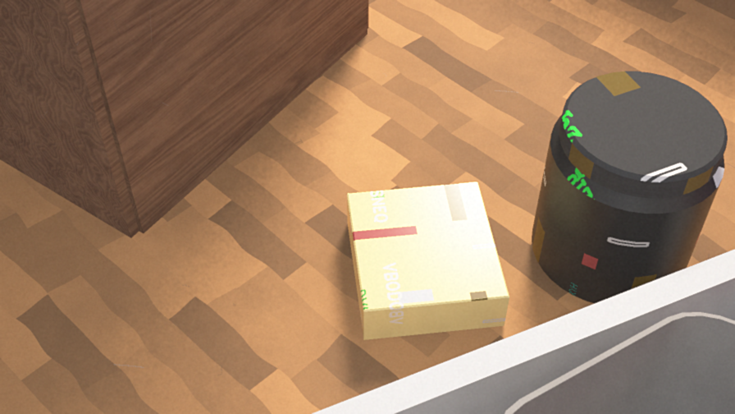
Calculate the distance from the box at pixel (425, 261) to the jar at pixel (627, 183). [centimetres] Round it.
about 11 cm
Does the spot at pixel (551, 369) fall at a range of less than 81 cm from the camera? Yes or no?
yes
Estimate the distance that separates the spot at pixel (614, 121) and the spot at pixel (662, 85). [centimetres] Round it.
about 4 cm
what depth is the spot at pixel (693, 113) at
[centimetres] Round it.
about 47 cm
